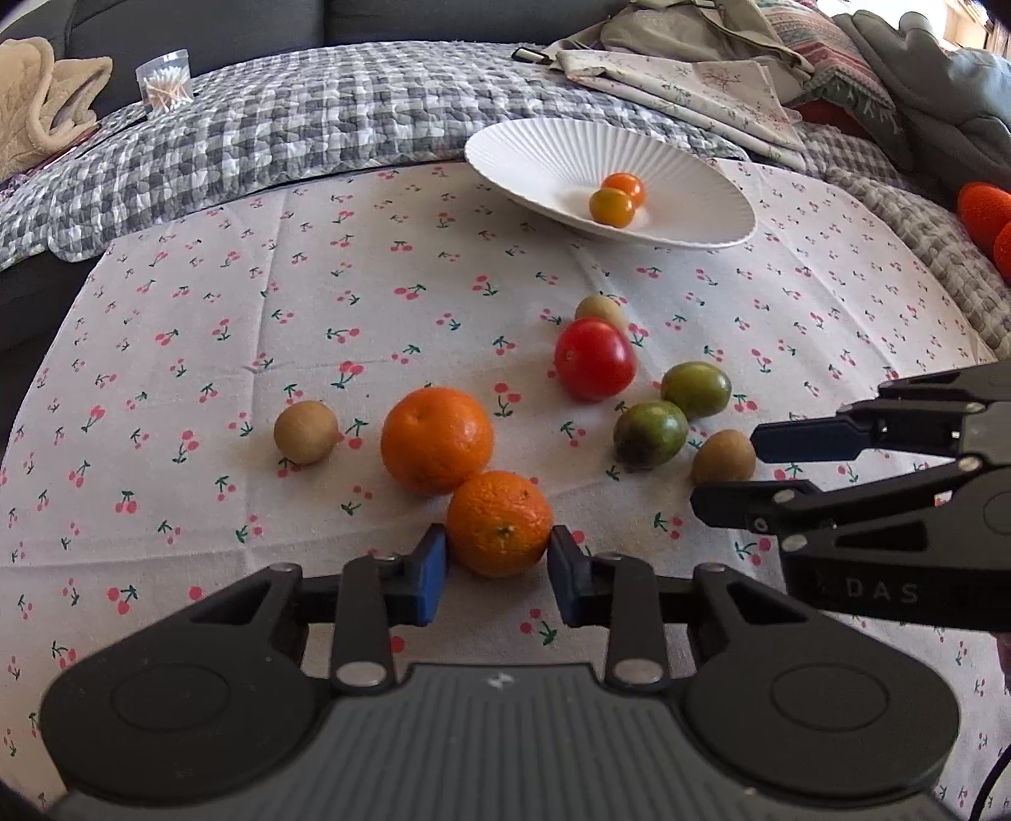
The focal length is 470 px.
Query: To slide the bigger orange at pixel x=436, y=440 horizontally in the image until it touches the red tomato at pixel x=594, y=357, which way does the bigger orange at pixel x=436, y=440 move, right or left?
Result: Right
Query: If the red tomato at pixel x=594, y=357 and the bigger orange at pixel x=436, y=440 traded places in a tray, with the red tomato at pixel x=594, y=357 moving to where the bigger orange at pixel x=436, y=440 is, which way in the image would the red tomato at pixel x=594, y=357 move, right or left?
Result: Left
